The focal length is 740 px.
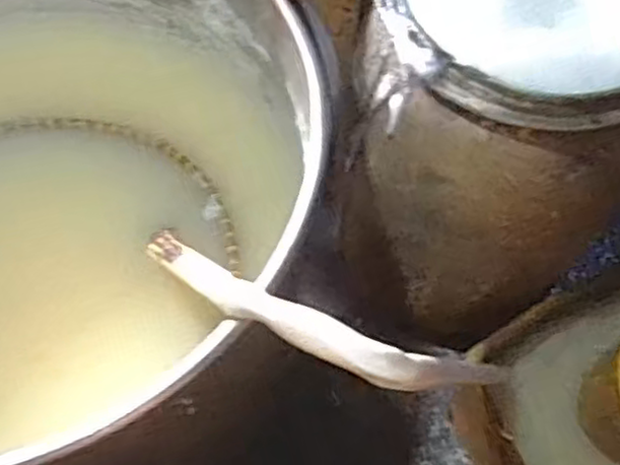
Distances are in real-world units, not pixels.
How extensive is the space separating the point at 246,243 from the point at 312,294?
0.17 metres

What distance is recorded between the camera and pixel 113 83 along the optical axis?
1.24 meters

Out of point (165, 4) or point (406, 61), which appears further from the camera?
point (165, 4)

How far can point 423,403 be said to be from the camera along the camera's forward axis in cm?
144.3

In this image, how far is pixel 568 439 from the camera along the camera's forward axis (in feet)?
4.53

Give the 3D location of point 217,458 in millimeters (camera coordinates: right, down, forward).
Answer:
(-166, 410, 1346)

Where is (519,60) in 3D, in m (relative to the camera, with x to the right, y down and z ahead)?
(0.246, -0.202, 0.860)

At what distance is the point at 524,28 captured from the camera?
86.4 centimetres

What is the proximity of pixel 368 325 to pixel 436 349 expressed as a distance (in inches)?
5.59

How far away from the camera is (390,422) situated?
1.40 metres

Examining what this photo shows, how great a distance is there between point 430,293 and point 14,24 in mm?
793

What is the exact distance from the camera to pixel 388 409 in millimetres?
1401

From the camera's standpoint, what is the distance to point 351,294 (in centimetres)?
138.4

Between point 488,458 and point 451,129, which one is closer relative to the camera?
point 451,129

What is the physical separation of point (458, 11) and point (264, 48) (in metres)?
0.26

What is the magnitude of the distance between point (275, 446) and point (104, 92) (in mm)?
699

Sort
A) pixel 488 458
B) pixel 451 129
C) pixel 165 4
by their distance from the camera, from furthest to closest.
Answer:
pixel 488 458, pixel 165 4, pixel 451 129

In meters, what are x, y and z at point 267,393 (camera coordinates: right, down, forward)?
(-0.079, 0.301, 1.385)

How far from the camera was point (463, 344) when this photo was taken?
4.539ft

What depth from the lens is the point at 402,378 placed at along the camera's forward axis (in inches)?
25.54

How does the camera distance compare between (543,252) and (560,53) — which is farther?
(543,252)

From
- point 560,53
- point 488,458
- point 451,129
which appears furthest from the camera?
point 488,458

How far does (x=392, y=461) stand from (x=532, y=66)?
32.04 inches
